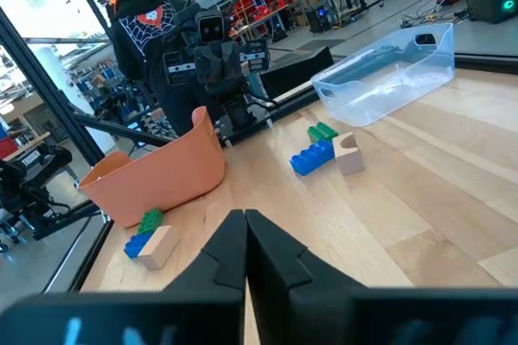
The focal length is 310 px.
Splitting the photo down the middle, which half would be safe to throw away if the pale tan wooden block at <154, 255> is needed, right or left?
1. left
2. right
2.
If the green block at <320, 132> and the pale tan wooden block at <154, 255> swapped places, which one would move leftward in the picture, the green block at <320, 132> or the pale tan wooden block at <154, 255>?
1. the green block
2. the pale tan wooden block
1.
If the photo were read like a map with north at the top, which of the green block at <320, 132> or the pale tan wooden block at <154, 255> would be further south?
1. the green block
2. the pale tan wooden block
2.
